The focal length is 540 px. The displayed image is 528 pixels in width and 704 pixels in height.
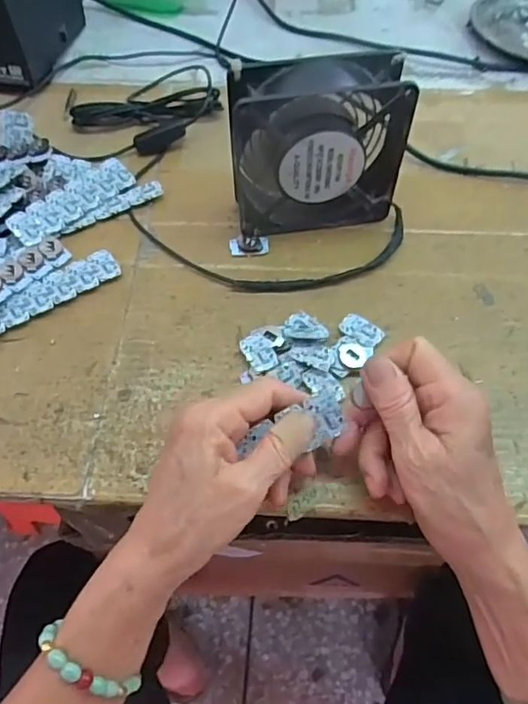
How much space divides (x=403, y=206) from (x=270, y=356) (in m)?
0.175

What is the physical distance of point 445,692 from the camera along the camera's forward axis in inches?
17.77

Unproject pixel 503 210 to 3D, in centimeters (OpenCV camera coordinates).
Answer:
(19.5, -11.5, 44.1)

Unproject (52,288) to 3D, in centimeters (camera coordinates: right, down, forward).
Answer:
(-15.6, -4.7, 39.9)

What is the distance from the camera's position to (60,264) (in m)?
0.412

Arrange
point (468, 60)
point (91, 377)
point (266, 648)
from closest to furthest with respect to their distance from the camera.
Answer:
point (91, 377) < point (468, 60) < point (266, 648)

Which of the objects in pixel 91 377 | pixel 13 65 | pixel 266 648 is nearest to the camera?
pixel 91 377

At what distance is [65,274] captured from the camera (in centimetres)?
40.7

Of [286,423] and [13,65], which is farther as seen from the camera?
[13,65]

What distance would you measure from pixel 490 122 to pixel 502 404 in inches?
11.26

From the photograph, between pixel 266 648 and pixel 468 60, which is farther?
pixel 266 648

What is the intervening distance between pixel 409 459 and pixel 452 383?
4.5 centimetres

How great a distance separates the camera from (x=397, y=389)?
28.7 cm

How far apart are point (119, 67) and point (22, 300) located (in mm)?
307

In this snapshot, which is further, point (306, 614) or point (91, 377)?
point (306, 614)

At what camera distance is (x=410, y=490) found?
0.902 feet

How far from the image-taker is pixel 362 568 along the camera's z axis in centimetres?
100.0

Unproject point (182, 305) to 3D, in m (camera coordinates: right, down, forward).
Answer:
(-0.060, -0.034, 0.396)

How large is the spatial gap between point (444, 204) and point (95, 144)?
1.029ft

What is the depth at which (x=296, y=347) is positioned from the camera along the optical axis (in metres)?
0.365

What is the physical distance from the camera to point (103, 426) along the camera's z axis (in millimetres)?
349

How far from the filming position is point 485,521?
0.869 ft

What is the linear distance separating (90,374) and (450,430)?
0.762ft
